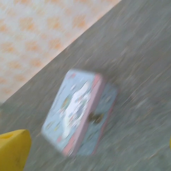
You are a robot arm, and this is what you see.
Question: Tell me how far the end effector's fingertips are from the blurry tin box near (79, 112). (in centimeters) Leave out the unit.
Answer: 20.2

